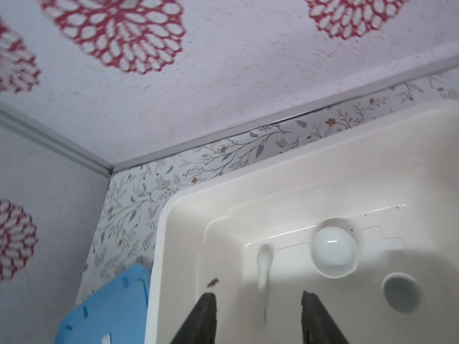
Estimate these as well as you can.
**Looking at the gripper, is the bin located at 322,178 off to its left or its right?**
Right, no doubt.

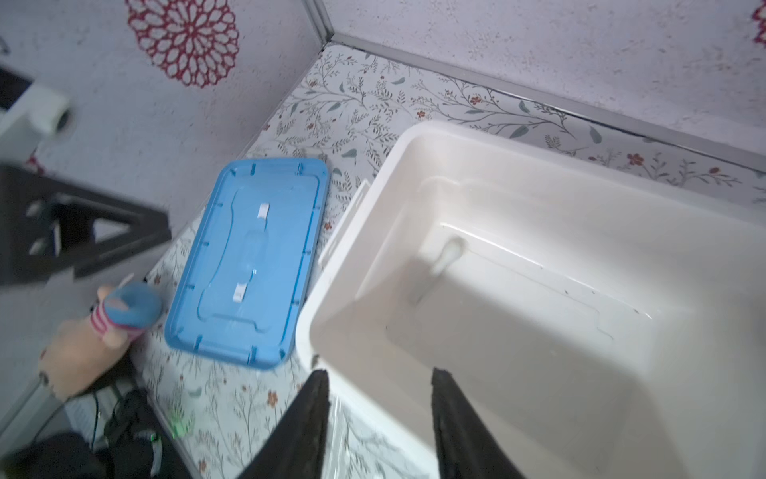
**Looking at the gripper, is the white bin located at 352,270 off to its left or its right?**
Left, no doubt.

